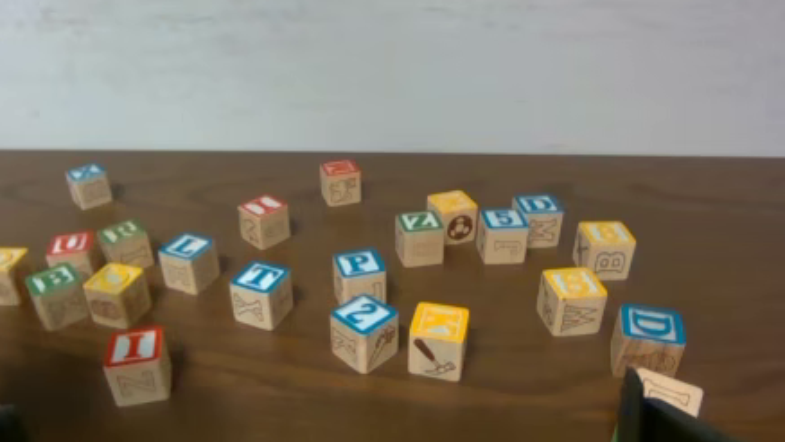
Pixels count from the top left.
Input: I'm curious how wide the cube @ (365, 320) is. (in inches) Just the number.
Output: 1.5
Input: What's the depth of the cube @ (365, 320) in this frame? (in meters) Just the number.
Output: 0.333
